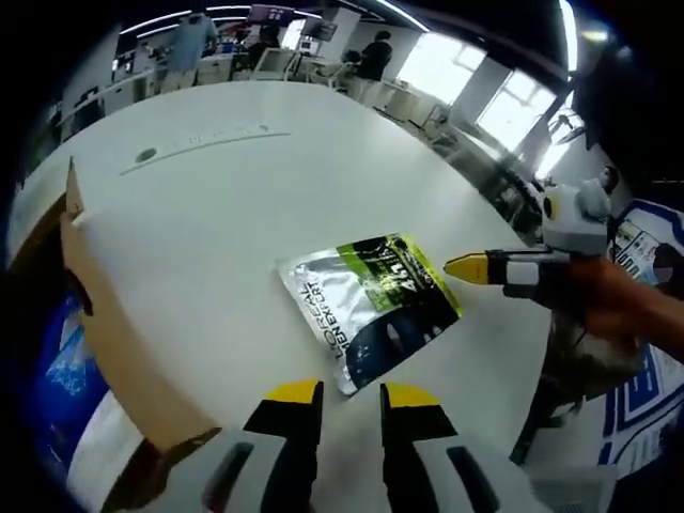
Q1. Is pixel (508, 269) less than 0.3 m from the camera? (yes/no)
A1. Yes

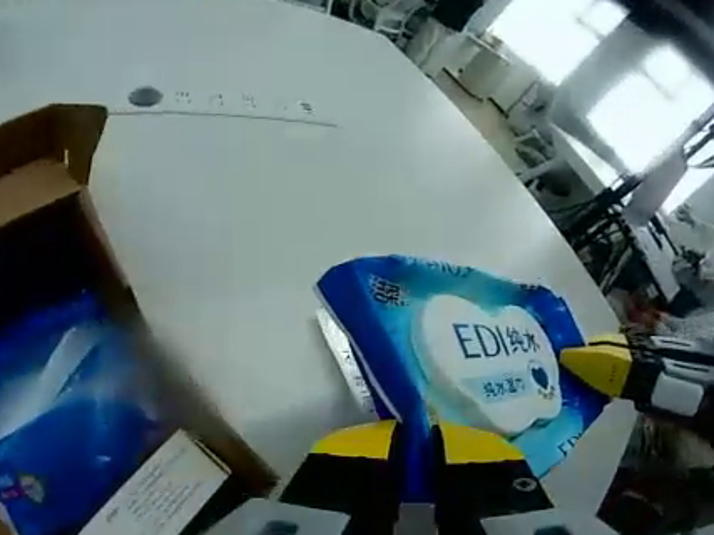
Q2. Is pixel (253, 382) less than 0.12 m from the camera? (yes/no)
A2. No

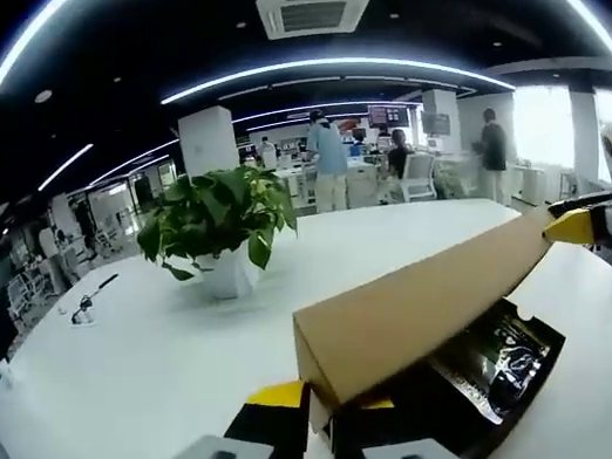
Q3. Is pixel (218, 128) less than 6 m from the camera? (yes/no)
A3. Yes

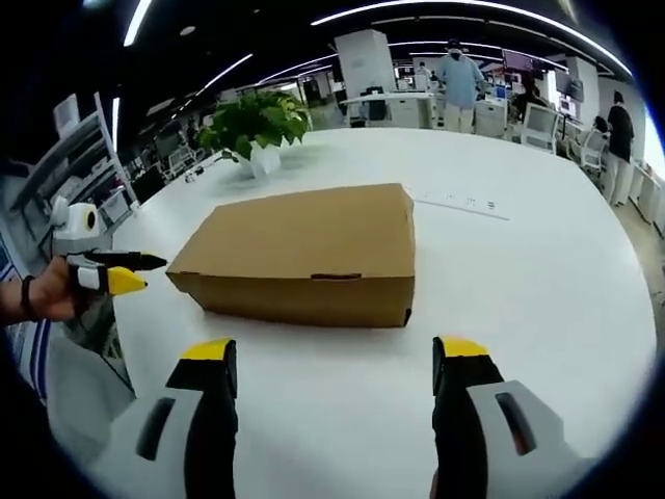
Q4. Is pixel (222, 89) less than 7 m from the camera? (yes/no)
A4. Yes

